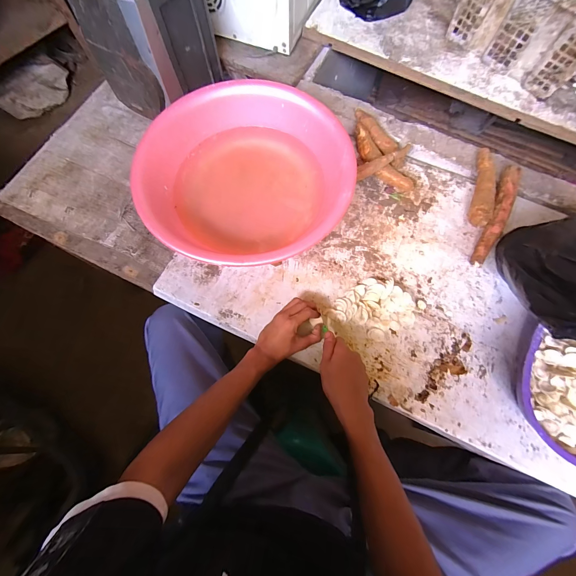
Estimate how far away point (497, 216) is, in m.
0.57
